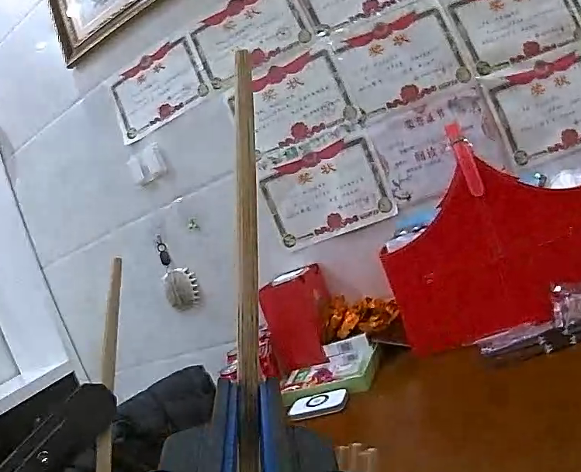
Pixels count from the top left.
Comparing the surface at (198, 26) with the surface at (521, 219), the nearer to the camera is the surface at (521, 219).
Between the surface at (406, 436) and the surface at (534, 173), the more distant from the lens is the surface at (534, 173).
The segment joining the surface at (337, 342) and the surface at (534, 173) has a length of 53.3 centimeters.
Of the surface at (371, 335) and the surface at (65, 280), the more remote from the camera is the surface at (65, 280).
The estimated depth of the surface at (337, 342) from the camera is 93.5 centimeters.
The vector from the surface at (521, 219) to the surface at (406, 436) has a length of 38.9 centimeters.
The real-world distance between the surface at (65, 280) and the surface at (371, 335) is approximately 96.6 centimeters.
